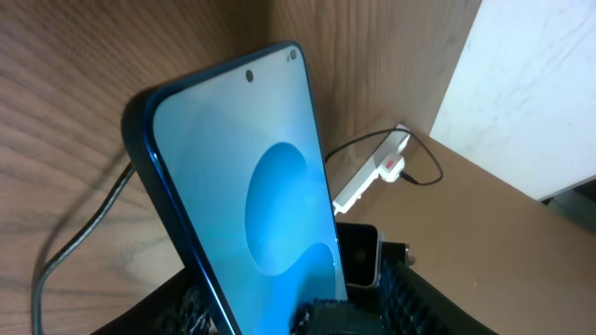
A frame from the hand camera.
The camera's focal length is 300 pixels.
distance the socket located at <372, 177> and the spot at <263, 41>
Report lengths in centimeters. A rough figure will do. Spell it out.

Forty-five centimetres

Which is farther from the spot the photo was taken from, the spot at <263, 41> or the socket located at <372, 177>?

The socket located at <372, 177>

Relative to the camera, is the spot at <433, 60> nearer than the spot at <95, 43>? (yes/no)

No

Compute the norm of the vector from the spot at <433, 60> to the spot at <59, 208>. Report lengths in centimeters. A rough figure will do. Spell it out.

Fifty-four centimetres

The spot at <234, 98> and the spot at <100, 279>: how much farther off is the second one in centimeters? A rough figure will do. Spell it out.

Fourteen centimetres

What is the distance between the camera and the spot at <59, 208> in centimeters? A rough figure will do. Spell it out.

Sixteen centimetres

